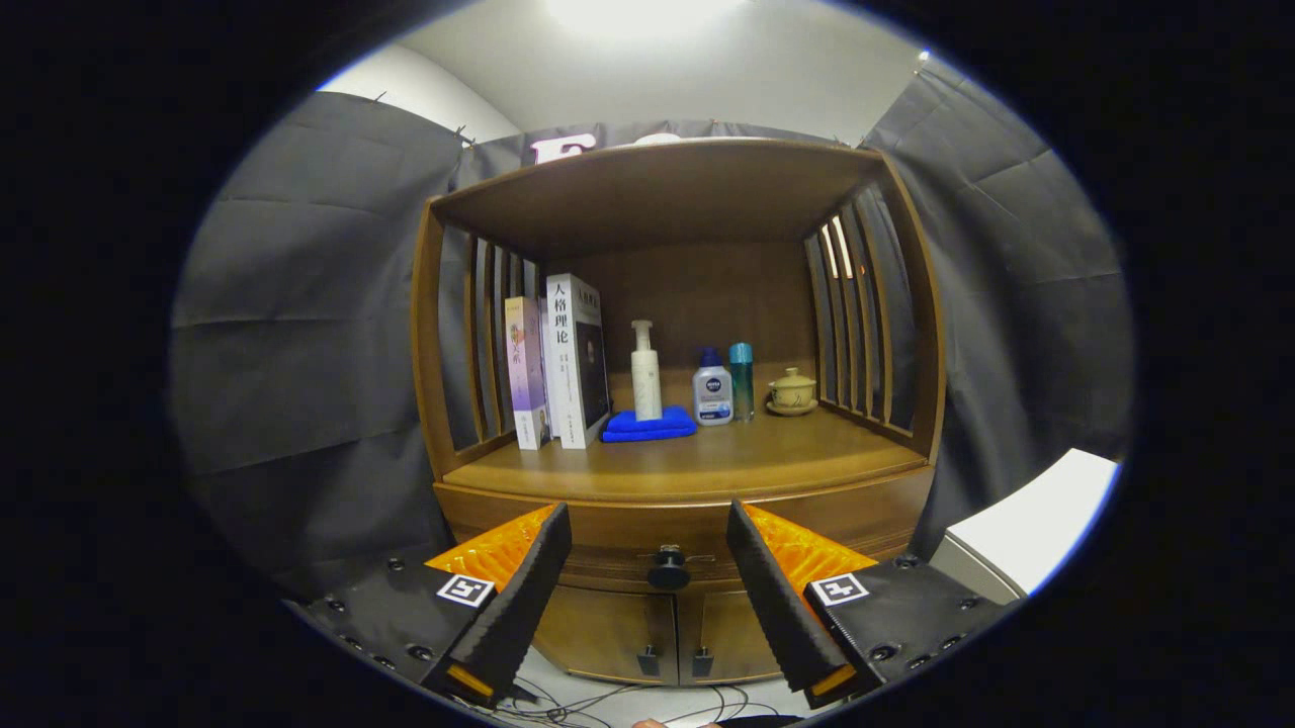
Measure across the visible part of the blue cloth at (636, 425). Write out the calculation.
Actual size ~ 12.3 cm
Opposite edges: (605, 429), (692, 420)
Size in the image = sqrt((692 - 605)**2 + (429 - 420)**2) = 87 px
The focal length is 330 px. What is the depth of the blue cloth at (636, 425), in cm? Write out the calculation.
Depth = focal length * actual size / size in the image = 330 * 12.3 / 87 = 46.7 cm
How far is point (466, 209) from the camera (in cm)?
32.0
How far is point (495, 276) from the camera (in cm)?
47.4
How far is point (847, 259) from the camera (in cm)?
42.9
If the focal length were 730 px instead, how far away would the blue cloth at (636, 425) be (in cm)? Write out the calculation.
Depth = focal length * actual size / size in the image = 730 * 12.3 / 87 = 103.2 cm
